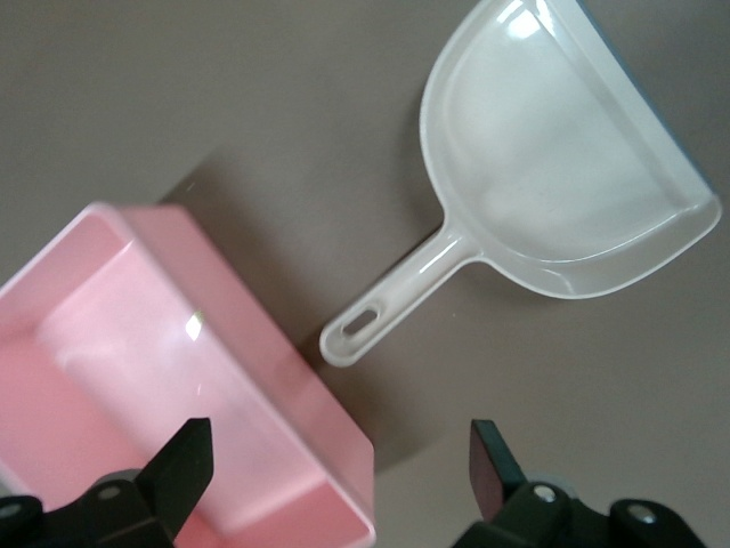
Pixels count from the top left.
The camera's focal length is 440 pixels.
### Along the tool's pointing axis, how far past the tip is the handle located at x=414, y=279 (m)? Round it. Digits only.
0.17

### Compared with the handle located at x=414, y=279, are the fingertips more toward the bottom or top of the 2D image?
bottom

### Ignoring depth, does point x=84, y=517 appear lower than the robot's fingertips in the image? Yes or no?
yes

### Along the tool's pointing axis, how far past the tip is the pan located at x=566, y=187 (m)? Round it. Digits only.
0.19

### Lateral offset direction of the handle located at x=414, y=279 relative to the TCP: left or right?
right

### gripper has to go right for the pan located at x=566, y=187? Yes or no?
yes

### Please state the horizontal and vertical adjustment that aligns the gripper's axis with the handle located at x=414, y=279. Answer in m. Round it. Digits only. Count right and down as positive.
[0.04, -0.05]

